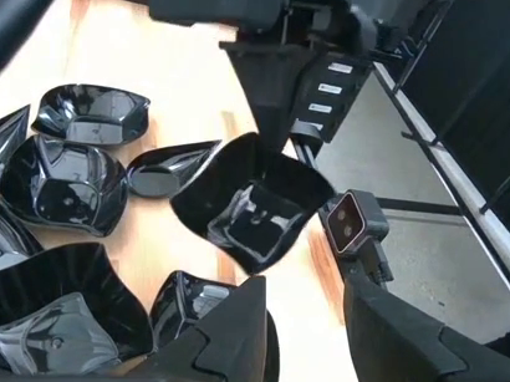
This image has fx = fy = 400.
distance from fingertips to the small glossy plate @ [90, 115] (mm): 322
required vertical fingertip shift to the glossy black square dish @ [46, 316], wrist frame (mm; positive means up): -82
forward gap from the gripper tips along the gripper's pointing direction to the glossy black square dish @ [46, 316] (mm): 117
lateral move to align with the glossy black square dish @ [46, 316] (mm; count right as positive): -150
